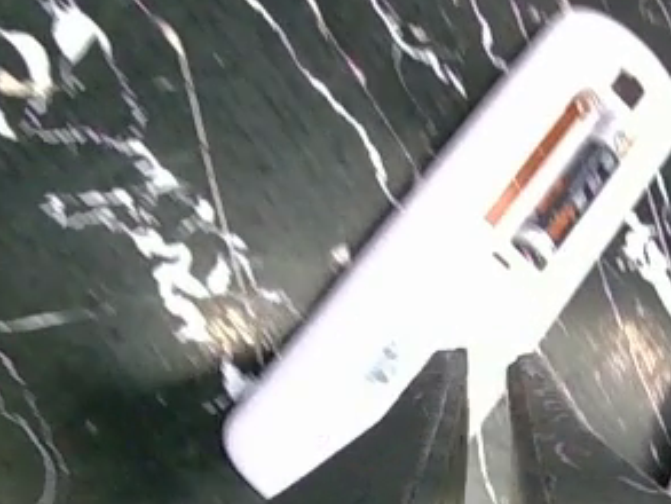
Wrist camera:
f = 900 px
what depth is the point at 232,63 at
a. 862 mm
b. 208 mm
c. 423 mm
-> b. 208 mm
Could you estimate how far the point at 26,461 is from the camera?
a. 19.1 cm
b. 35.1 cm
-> a. 19.1 cm
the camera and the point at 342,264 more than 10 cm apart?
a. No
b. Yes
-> b. Yes
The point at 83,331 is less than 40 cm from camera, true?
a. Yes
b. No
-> a. Yes
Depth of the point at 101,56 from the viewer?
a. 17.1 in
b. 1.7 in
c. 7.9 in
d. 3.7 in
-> c. 7.9 in
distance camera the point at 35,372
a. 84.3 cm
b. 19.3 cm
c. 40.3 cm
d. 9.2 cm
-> b. 19.3 cm
